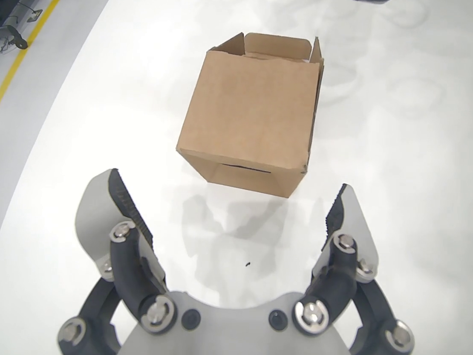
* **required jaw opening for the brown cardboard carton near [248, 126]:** 8 centimetres.
